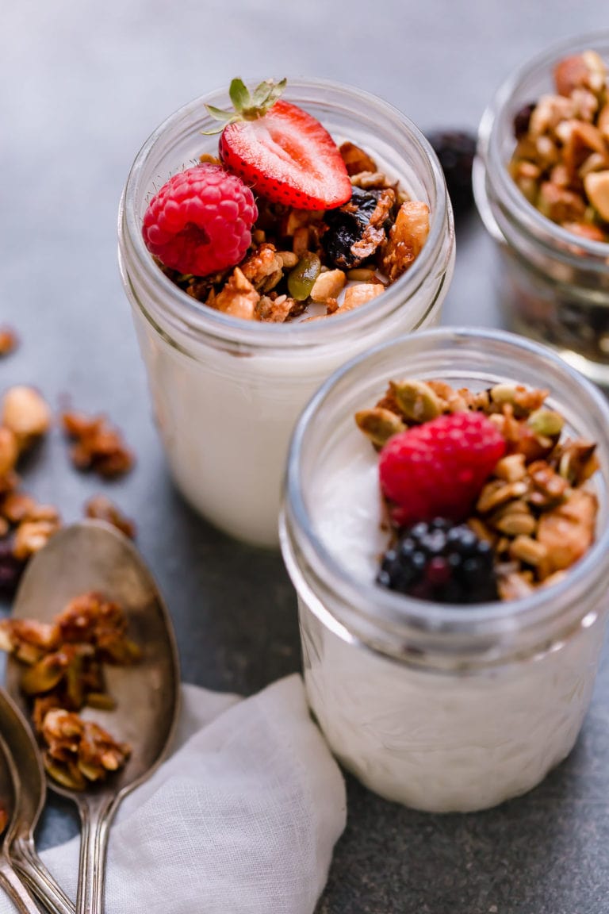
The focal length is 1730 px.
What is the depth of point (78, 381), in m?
0.462
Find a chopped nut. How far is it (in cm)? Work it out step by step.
Location: (405, 239)
Edges: (389, 280), (420, 202)
Span in the image = sqrt((420 - 389)^2 + (280 - 202)^2) = 84 px
True span: about 1.8 cm
Depth = focal length * true span / span in the image = 1730 * 1.8 / 84 = 37.1 cm
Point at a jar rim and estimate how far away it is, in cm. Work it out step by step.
Location: (289, 330)
Edges: (121, 259), (450, 215)
Span in the image = sqrt((450 - 121)^2 + (259 - 215)^2) = 332 px
True span: about 6.9 cm
Depth = focal length * true span / span in the image = 1730 * 6.9 / 332 = 36.0 cm
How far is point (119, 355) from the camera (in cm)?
46.6
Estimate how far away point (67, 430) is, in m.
0.452
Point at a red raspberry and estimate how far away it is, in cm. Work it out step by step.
Location: (439, 466)
Edges: (390, 500), (495, 428)
Span in the image = sqrt((495 - 390)^2 + (500 - 428)^2) = 127 px
True span: about 2.5 cm
Depth = focal length * true span / span in the image = 1730 * 2.5 / 127 = 34.1 cm
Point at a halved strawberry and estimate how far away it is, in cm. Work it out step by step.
Location: (281, 149)
Edges: (229, 90), (341, 204)
Span in the image = sqrt((341 - 229)^2 + (204 - 90)^2) = 160 px
True span: about 3.5 cm
Depth = focal length * true span / span in the image = 1730 * 3.5 / 160 = 37.8 cm
